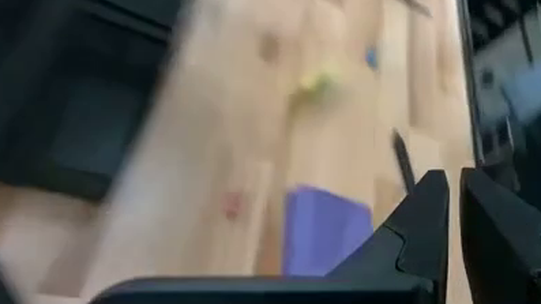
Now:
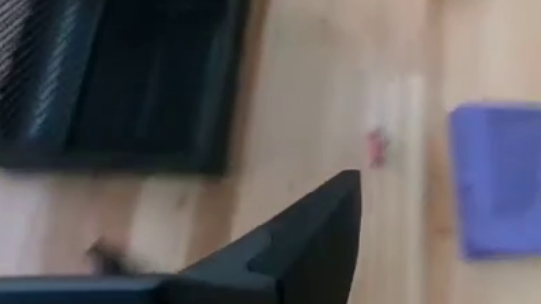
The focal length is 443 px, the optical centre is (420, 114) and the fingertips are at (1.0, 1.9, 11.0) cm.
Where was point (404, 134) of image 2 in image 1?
[252, 200]
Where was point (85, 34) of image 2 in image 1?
[38, 67]
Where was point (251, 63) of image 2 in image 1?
[146, 121]
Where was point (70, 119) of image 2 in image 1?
out of view
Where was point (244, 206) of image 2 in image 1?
[115, 228]
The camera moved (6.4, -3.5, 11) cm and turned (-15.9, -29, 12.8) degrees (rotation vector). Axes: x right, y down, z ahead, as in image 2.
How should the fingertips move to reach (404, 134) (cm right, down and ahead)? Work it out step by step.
In image 1: (252, 200)
Lens distortion: small
Without the rotation = (252, 200) rotated by (15.9, 29, -12.8) degrees = (493, 81)
Disparity in x = 493 − 404 = 89 px
Pixels from centre = 493 − 420 = 73 px
Depth = (focal length × move right − pixels from centre × move ahead) ÷ disparity = (443 × 6.4 − 73 × 11) ÷ 89 = (2835.2 − 803) ÷ 89 = 2032.2 ÷ 89 = 22.8 cm
Right of the camera = (x − centre x) × depth ÷ focal length = (404 − 420) × 22.8 ÷ 443 = -0.8 cm
Down from the camera = (y − centre y) × depth ÷ focal length = (134 − 114) × 22.8 ÷ 443 = 1.0 cm
Offset = (right, down, depth) − fingertips = (-0.8, 1.0, 22.8) − (1.0, 1.9, 11.0) = (-1.8, -0.9, 11.8) cm
Would the fingertips close on that exact spot? no
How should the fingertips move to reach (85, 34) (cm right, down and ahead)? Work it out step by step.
In image 1: (38, 67)
Lens distortion: small
Without the rotation = (38, 67) rotated by (15.9, 29, -12.8) degrees = (307, 10)
Disparity in x = 307 − 85 = 222 px
Pixels from centre = 307 − 420 = -113 px
Depth = (focal length × move right − pixels from centre × move ahead) ÷ disparity = (443 × 6.4 − (-113) × 11) ÷ 222 = (2835.2 − (-1243)) ÷ 222 = 4078.2 ÷ 222 = 18.4 cm
Right of the camera ≈ -14.1 cm
Down from the camera ≈ -3.4 cm
Offset = (right, down, depth) − fingertips = (-14.1, -3.4, 18.4) − (1.0, 1.9, 11.0) = (-15.1, -5.3, 7.4) cm
Would the fingertips close on that exact spot? no
